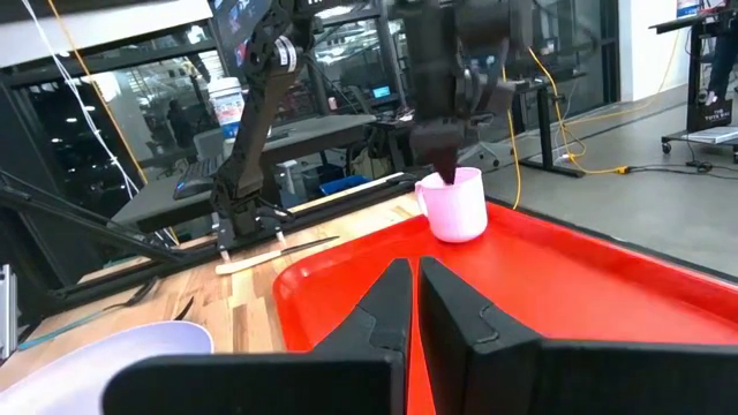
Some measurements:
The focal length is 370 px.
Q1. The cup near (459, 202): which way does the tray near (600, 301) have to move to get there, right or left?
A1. Left

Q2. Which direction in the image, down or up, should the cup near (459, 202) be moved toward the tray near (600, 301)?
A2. Down

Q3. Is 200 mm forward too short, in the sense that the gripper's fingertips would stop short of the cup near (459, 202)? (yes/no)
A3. Yes

